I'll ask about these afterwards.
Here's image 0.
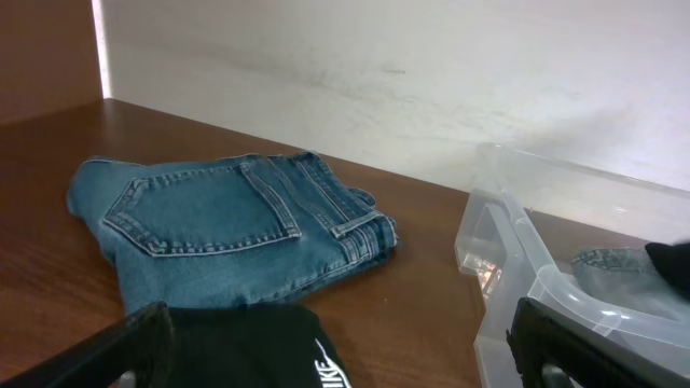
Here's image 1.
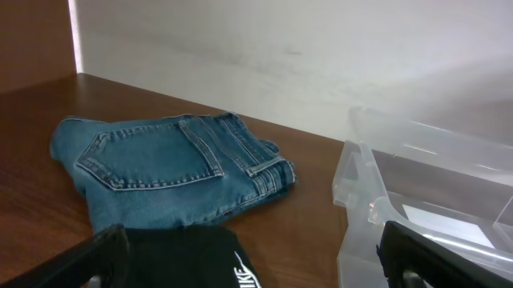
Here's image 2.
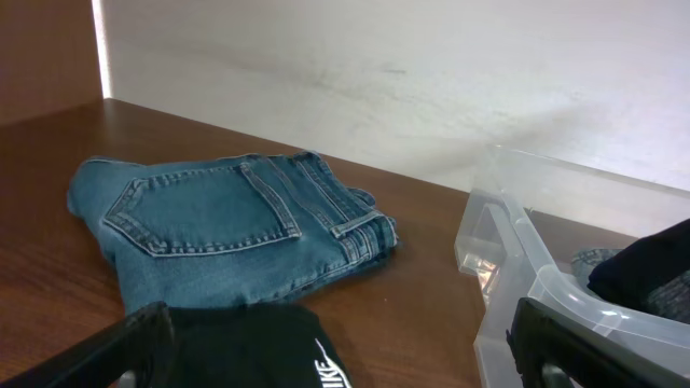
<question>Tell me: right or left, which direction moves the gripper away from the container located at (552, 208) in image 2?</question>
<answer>Left.</answer>
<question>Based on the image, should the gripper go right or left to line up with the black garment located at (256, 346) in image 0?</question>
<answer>Left.</answer>
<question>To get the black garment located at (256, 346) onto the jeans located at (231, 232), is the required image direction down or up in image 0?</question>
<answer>Up.</answer>
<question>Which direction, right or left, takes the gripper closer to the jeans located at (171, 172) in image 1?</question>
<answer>Left.</answer>
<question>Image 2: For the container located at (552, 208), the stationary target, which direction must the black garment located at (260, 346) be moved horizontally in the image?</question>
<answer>Right.</answer>
